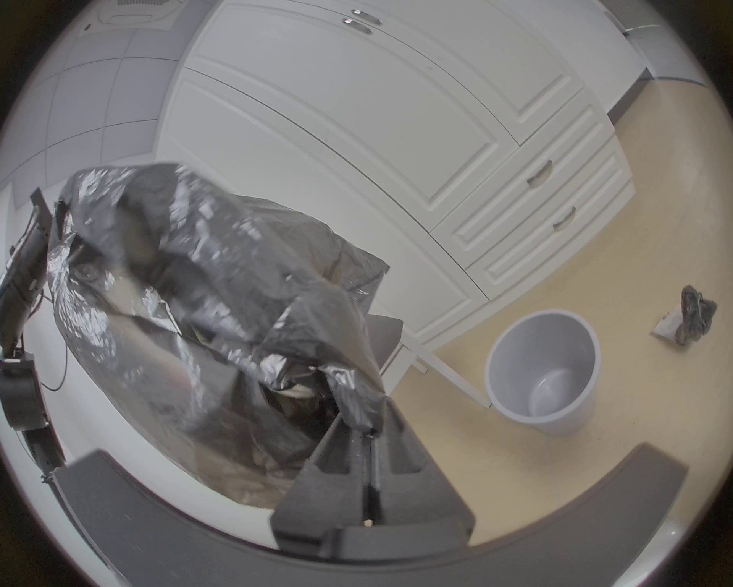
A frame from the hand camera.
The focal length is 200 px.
Q1. In the actual world, the surface at (478, 375) is how far from the surface at (504, 180)? [mm]
A1. My estimate is 646 millimetres.

Q2. distance from camera to the surface at (478, 375)? [mm]
A2. That's 619 millimetres.

Q3. The surface at (388, 294) is it farther from camera than the surface at (485, 205)?
A3. Yep

Q4. How far would I have to move to get from the surface at (453, 208) to the surface at (314, 172) in a straight line? [mm]
A4. They're about 461 millimetres apart.

Q5. Give me the depth of the surface at (423, 262). [mm]
A5. Close to 677 millimetres.

Q6. Which has the larger distance to the camera, the surface at (504, 180) or the surface at (314, 172)?
A6. The surface at (314, 172), by depth.

Q7. How much distance separates the camera from the surface at (453, 208)? [mm]
A7. Close to 555 millimetres.

